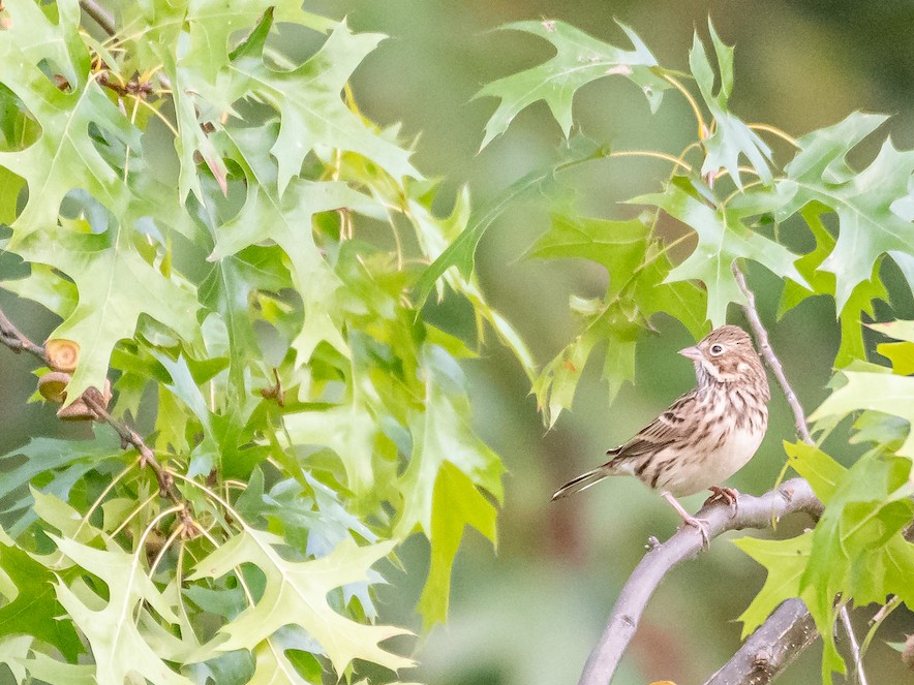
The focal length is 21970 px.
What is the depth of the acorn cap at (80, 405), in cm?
1011.0
